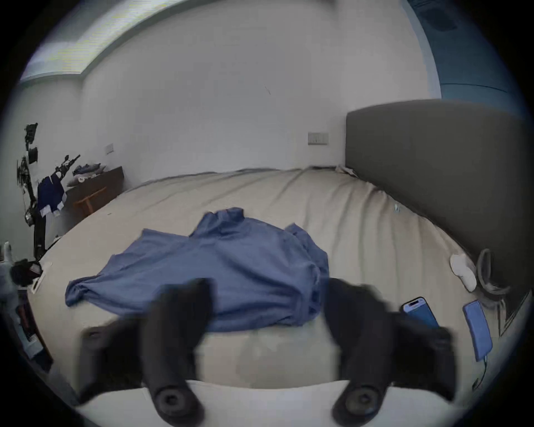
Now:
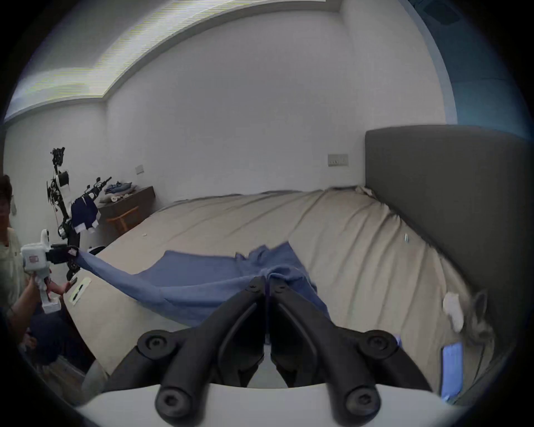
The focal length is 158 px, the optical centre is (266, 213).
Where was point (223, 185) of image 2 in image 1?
[196, 162]
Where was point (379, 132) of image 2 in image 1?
[363, 112]
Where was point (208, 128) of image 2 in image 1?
[185, 101]
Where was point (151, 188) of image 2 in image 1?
[120, 168]
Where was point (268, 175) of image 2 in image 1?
[245, 152]
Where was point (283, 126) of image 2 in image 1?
[265, 102]
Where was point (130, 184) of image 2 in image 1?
[99, 165]
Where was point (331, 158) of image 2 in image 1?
[311, 137]
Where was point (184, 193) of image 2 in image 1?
[154, 172]
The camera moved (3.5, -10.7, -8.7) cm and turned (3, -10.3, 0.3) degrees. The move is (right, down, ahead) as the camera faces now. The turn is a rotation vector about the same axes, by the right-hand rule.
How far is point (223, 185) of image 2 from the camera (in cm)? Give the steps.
Same point in image 1: (196, 162)
Lens distortion: too large to triangulate
Estimated depth ~ 145.2 cm
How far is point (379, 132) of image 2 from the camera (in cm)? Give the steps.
Same point in image 1: (363, 112)
Lens distortion: too large to triangulate
Estimated depth ~ 78.7 cm
